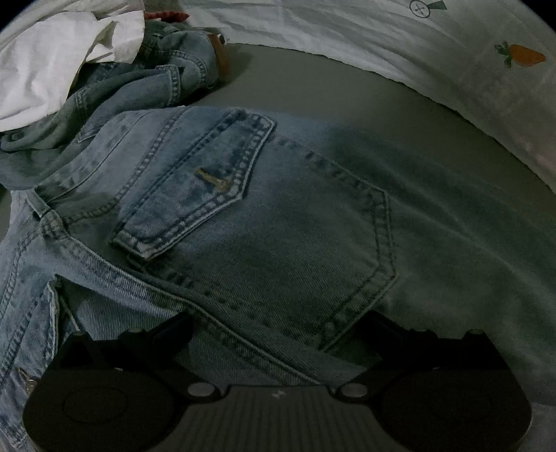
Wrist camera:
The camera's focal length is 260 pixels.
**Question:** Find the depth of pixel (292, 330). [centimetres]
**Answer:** 13.1 centimetres

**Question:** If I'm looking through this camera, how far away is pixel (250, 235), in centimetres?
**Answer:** 15.8 centimetres

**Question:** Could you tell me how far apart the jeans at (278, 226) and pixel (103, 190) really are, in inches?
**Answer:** 6.0 inches

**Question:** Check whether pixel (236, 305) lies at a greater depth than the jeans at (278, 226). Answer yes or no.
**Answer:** no

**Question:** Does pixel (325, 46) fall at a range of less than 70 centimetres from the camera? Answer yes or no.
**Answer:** yes

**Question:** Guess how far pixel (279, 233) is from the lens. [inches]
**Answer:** 6.3 inches

